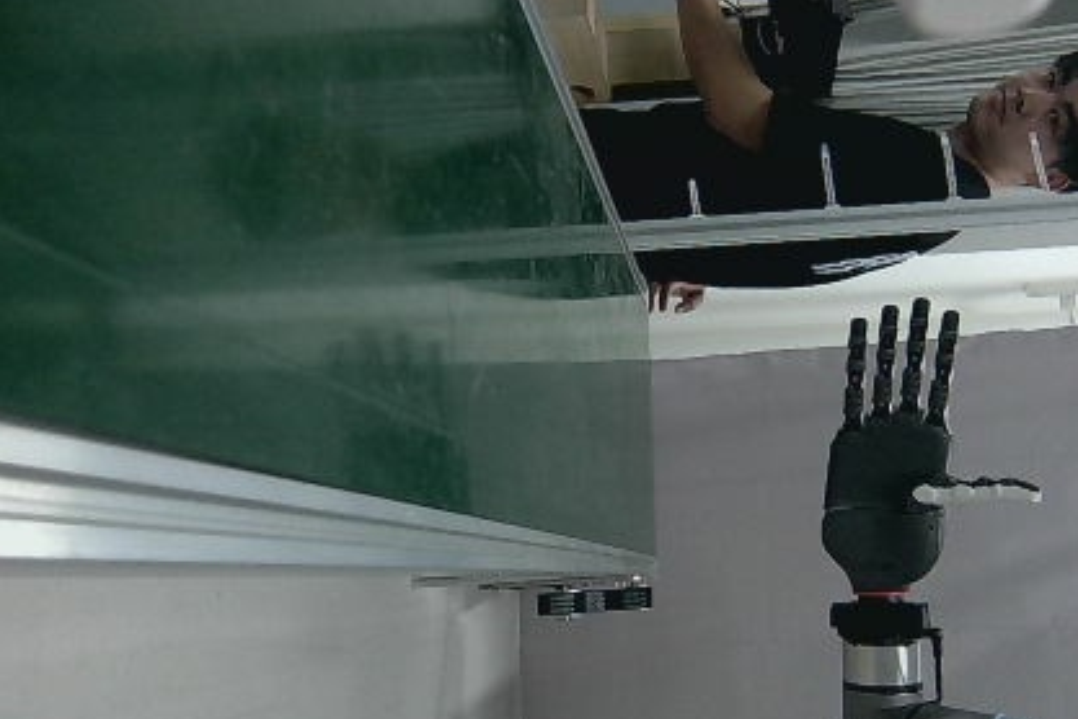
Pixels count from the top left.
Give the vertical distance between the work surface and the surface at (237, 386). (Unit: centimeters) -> 0.0 cm
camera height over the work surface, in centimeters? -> 9.9 cm
